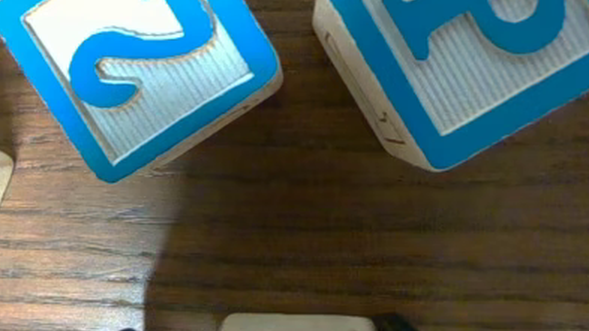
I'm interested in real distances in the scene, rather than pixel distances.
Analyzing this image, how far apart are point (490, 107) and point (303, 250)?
4.7 cm

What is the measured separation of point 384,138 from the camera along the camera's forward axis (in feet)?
0.280

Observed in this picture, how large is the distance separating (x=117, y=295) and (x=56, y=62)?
0.054m

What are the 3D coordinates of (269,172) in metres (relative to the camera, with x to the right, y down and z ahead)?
(-0.005, 0.002, 0.095)

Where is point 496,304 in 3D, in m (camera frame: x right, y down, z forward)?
(0.039, 0.027, 0.097)

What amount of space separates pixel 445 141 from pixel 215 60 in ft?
0.102

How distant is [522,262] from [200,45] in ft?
0.241

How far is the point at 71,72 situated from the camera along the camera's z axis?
63mm

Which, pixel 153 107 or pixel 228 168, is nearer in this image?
pixel 153 107

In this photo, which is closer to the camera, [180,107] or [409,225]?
[180,107]

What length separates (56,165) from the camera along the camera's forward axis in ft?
0.310

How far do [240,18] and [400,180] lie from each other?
4.8 cm

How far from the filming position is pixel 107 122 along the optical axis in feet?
0.211

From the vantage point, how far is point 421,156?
0.217ft

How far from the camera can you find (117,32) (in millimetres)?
62

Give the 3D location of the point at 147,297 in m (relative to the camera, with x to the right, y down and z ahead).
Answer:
(-0.030, 0.027, 0.097)

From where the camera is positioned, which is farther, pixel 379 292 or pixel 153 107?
pixel 379 292

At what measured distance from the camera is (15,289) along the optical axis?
0.097 metres

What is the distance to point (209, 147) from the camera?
94 millimetres

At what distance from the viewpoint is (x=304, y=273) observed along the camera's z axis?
97 mm

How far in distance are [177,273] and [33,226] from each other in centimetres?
3.2
